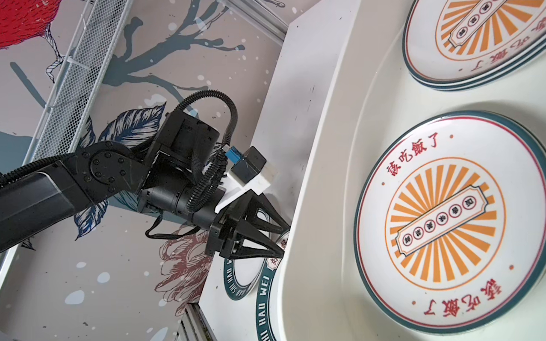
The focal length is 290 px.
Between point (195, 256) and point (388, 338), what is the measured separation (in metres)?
0.622

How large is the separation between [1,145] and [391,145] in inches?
28.09

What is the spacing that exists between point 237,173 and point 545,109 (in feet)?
1.006

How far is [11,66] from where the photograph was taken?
2.102ft

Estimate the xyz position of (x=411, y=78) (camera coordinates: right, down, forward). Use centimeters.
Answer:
(16.2, -9.9, 32.0)

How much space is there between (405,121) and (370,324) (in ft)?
0.694

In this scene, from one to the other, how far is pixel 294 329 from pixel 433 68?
275mm

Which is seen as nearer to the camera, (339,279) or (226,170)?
(339,279)

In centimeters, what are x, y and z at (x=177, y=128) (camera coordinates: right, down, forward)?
(-12.2, -5.1, 41.9)

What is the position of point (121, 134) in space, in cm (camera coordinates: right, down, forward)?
(-32.4, -7.1, 71.3)

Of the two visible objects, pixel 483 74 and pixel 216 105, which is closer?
pixel 483 74

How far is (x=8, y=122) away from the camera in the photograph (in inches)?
25.27

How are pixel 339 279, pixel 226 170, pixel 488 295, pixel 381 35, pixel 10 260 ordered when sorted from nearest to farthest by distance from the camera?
pixel 488 295
pixel 339 279
pixel 381 35
pixel 226 170
pixel 10 260

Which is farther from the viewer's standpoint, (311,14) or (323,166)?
(311,14)

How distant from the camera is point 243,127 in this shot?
81.9 centimetres

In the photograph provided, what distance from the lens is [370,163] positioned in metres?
0.316

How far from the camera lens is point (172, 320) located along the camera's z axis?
0.771 meters

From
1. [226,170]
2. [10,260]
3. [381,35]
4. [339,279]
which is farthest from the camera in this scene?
[10,260]

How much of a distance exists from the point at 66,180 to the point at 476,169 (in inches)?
16.52

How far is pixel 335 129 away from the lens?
30.6 centimetres

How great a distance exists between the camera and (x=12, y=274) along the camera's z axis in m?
0.648

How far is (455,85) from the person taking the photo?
245mm

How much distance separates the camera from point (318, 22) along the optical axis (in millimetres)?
633
